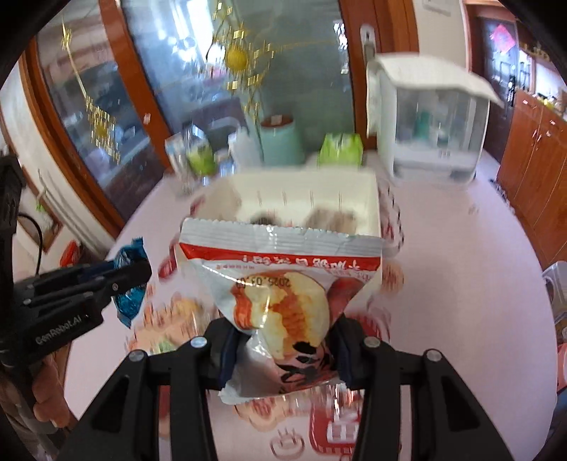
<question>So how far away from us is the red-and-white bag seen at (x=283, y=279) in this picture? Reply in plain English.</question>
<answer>Seen from the camera, the red-and-white bag seen at (x=283, y=279) lies at a depth of 8.1 centimetres.</answer>
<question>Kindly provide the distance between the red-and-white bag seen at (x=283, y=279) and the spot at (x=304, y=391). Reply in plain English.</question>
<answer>The real-world distance between the red-and-white bag seen at (x=283, y=279) and the spot at (x=304, y=391) is approximately 24.2 centimetres.</answer>
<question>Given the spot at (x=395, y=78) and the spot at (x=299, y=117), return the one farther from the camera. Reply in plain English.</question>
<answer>Between the spot at (x=299, y=117) and the spot at (x=395, y=78), the one that lies farther from the camera is the spot at (x=299, y=117).</answer>
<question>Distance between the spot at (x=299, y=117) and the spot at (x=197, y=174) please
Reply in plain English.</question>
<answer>Between the spot at (x=299, y=117) and the spot at (x=197, y=174), the distance is 35.1 centimetres.</answer>
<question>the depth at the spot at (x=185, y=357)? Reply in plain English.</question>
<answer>From the lens, the spot at (x=185, y=357) is about 6.8 centimetres away.</answer>
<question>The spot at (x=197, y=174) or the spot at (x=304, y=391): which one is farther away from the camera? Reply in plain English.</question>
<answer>Measured from the camera, the farther of the spot at (x=197, y=174) and the spot at (x=304, y=391) is the spot at (x=197, y=174).</answer>
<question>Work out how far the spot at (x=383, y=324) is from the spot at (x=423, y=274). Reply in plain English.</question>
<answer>The spot at (x=383, y=324) and the spot at (x=423, y=274) sit about 11.5 centimetres from each other.</answer>
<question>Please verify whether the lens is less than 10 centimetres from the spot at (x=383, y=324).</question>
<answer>Nope</answer>
